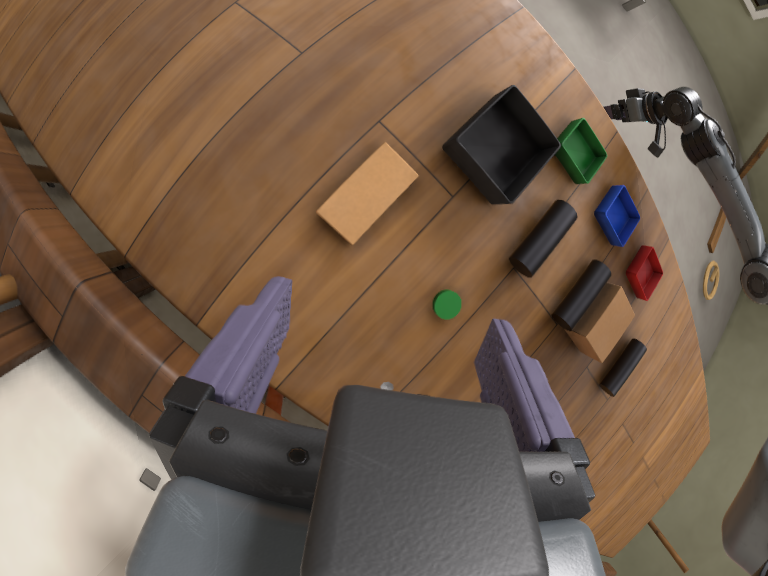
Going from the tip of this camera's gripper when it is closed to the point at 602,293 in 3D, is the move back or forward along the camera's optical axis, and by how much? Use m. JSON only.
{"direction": "forward", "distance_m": 0.321}

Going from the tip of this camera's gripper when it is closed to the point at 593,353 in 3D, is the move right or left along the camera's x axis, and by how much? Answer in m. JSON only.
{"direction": "right", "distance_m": 0.347}

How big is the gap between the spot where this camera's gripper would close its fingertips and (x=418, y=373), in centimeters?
33.1

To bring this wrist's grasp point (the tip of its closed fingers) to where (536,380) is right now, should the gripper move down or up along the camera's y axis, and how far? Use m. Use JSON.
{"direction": "down", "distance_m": 0.018}

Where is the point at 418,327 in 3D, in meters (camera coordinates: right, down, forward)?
(0.047, 0.054, 0.453)

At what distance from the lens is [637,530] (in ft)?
2.94

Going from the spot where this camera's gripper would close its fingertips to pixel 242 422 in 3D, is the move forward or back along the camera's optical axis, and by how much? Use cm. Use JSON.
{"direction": "back", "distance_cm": 9.2}

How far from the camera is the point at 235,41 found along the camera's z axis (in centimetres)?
32.3

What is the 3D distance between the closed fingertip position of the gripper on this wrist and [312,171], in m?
0.29

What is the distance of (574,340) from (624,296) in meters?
0.12

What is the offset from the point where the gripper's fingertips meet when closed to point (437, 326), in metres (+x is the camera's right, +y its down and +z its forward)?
(0.072, 0.037, 0.301)

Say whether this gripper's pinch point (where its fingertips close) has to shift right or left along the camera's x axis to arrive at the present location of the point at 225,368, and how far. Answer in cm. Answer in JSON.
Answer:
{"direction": "left", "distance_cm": 5.0}

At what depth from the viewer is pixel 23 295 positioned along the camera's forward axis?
0.24m

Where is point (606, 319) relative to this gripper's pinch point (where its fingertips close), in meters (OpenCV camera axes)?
(0.358, 0.034, 0.298)

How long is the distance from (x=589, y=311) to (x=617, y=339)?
0.262 ft

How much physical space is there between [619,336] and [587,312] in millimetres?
82

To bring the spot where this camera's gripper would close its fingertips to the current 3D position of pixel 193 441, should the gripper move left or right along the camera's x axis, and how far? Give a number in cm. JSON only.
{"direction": "left", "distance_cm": 4.2}

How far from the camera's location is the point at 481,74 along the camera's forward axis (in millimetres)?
397

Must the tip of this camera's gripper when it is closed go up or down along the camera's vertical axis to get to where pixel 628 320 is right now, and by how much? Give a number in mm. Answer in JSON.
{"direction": "down", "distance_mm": 39}

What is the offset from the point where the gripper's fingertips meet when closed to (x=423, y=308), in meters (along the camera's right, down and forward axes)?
(0.051, 0.011, 0.291)
